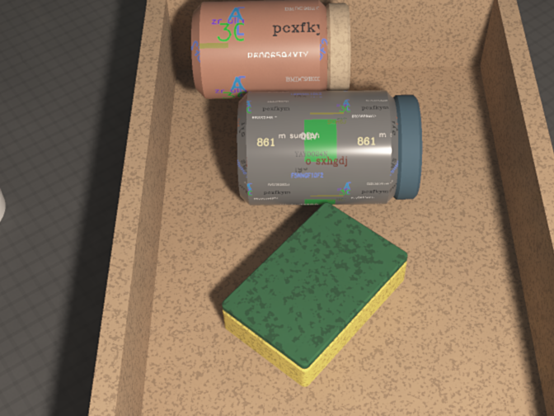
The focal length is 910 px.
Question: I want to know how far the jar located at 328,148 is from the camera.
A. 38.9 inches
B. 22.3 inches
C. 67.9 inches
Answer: B

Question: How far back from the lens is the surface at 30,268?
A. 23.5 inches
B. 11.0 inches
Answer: A

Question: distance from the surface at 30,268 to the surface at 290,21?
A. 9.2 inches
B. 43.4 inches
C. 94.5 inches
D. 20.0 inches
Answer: A

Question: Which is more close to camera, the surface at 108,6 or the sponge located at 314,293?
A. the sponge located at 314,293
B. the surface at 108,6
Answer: A

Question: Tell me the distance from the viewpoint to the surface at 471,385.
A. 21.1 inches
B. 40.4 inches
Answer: A

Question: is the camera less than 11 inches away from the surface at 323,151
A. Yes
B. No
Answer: B

